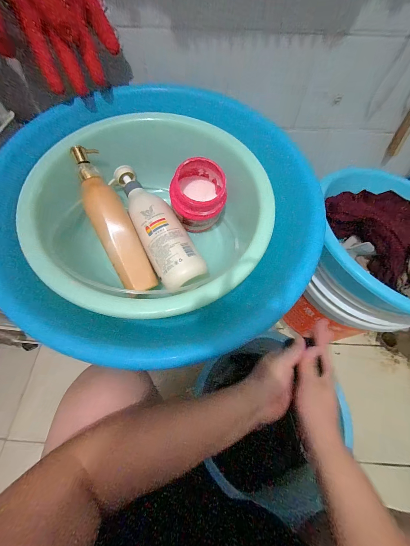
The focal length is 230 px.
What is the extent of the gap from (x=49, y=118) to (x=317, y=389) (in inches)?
21.59

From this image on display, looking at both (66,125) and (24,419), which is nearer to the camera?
(66,125)

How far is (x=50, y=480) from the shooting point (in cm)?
20.5

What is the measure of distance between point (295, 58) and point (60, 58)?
0.376m

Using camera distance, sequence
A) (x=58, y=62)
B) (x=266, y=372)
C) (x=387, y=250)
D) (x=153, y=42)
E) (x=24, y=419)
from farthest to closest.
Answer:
(x=24, y=419) → (x=387, y=250) → (x=153, y=42) → (x=58, y=62) → (x=266, y=372)

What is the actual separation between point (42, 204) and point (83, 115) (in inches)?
6.91

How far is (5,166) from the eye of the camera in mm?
316

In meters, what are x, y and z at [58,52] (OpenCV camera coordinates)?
(-0.209, -0.315, 0.325)

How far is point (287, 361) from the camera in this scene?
307mm

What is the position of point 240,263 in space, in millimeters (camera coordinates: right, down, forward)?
(48, -12, 304)

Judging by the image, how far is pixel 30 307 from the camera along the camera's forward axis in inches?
9.74

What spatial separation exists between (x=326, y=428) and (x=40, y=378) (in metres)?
0.749

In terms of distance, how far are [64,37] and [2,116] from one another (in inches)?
6.37

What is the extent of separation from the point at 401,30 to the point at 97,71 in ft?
1.587

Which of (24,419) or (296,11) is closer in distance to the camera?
(296,11)

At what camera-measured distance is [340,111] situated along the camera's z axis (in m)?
0.462

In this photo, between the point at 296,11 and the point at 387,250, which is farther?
the point at 387,250

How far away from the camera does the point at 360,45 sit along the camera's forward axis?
0.379 meters

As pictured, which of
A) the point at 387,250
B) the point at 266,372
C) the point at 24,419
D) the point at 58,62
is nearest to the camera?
the point at 266,372

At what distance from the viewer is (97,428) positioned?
0.832ft

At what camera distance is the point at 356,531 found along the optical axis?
0.795 feet

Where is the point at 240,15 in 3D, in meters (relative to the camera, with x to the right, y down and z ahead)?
(0.056, -0.402, 0.356)

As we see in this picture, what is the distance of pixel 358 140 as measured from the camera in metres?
0.509
